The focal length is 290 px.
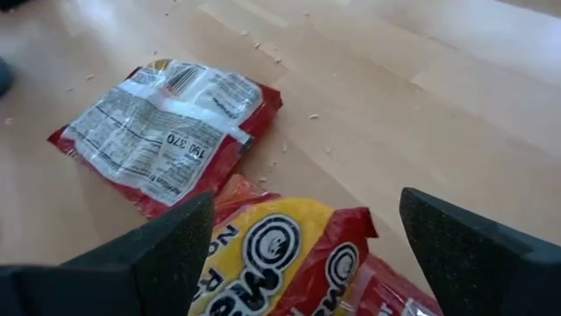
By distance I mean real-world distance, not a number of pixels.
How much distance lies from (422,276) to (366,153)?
0.248 ft

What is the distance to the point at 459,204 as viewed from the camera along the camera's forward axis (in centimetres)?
15.2

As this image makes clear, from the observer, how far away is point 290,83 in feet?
0.759

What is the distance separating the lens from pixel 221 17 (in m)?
0.317

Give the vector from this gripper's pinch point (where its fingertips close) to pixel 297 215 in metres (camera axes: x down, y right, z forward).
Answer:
(0.003, -0.004, -0.005)

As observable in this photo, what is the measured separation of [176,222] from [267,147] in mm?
126

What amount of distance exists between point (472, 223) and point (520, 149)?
12.4 cm

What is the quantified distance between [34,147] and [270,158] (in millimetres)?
223

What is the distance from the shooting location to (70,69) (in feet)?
1.056

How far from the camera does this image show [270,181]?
18.4 centimetres

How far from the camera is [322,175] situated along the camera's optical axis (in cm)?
17.9

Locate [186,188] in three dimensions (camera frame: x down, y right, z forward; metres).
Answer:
(0.017, -0.052, 0.158)

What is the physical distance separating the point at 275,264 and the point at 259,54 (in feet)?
0.693

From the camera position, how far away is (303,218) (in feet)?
0.341

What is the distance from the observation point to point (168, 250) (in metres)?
0.073

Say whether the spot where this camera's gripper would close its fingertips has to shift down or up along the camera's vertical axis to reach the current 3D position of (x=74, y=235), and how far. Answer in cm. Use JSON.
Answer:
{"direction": "down", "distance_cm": 3.5}

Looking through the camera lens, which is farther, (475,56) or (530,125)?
(475,56)

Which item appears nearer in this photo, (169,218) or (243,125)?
(169,218)

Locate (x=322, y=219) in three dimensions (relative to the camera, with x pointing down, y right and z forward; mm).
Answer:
(23, 16, 105)

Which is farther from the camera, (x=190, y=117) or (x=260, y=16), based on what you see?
(x=260, y=16)

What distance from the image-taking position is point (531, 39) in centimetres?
20.5

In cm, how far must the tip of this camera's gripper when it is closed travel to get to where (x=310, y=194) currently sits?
6.4

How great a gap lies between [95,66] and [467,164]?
1.193 feet

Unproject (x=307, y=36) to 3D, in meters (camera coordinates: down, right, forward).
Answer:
(-0.112, 0.026, 0.264)

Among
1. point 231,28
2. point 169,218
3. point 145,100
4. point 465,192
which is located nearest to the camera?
point 169,218

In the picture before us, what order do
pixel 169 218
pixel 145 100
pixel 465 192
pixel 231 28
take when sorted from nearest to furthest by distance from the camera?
pixel 169 218, pixel 465 192, pixel 145 100, pixel 231 28

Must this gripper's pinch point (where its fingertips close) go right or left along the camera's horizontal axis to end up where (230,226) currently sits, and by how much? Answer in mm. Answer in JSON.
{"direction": "left", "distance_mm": 29}
